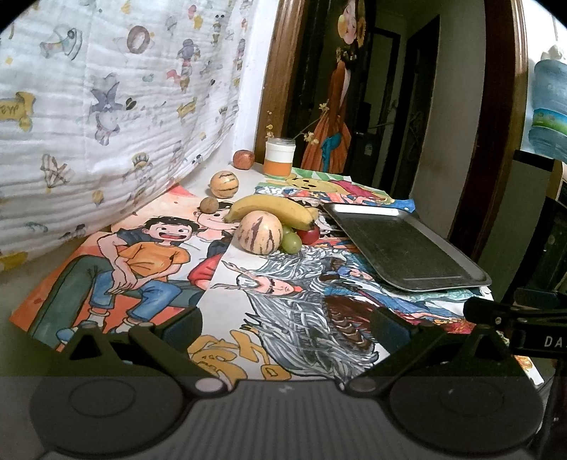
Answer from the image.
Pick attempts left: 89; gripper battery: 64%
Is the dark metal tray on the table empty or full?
It is empty.
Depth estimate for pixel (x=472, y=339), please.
7.1cm
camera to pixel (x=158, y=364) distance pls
6.5cm
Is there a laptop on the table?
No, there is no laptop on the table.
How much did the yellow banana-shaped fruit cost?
The photo can't show its price.
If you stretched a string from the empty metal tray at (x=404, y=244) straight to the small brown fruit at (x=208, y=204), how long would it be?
33.1cm
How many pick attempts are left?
89 pick attempts
